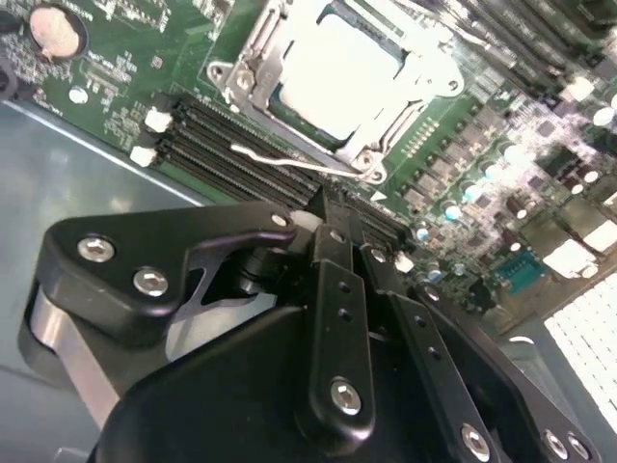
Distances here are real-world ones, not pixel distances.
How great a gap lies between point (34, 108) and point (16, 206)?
69 mm

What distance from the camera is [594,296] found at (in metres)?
0.19

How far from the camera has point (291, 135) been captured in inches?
7.49

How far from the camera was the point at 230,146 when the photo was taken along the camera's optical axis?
0.19m

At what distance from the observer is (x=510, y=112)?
18.2cm

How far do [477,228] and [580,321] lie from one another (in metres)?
0.07

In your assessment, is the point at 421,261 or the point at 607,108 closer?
the point at 607,108

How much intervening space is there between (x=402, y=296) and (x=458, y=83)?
121mm

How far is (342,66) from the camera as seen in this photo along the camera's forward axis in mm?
166

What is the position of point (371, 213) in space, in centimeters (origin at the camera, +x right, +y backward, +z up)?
(3.6, -21.4, 0.9)

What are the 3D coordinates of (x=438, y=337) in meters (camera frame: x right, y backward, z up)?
(0.031, -0.090, -0.025)

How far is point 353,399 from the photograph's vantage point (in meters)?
0.06

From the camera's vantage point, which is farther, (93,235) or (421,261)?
(421,261)

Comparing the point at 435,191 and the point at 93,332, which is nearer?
the point at 93,332

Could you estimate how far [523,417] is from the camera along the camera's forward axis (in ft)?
0.27

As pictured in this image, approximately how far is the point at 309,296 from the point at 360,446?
0.113 feet

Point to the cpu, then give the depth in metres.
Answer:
(337, 72), 0.168 metres

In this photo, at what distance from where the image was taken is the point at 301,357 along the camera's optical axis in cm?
7.2
